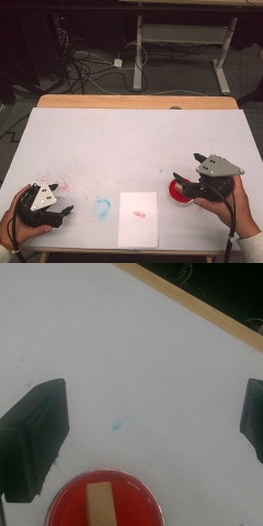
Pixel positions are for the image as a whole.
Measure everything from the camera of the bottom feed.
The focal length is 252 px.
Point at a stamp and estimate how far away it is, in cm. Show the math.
Position in the image: (100, 504)
Opposite edges: (87, 503), (114, 503)
Apparent span = 114 − 87 = 27 px
True span ≈ 1.6 cm
Distance from the camera = focal length × true span / apparent span = 252 × 1.6 / 27 = 14.9 cm
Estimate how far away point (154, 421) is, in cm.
24.8
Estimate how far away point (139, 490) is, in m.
0.18
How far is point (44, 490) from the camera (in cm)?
18.2
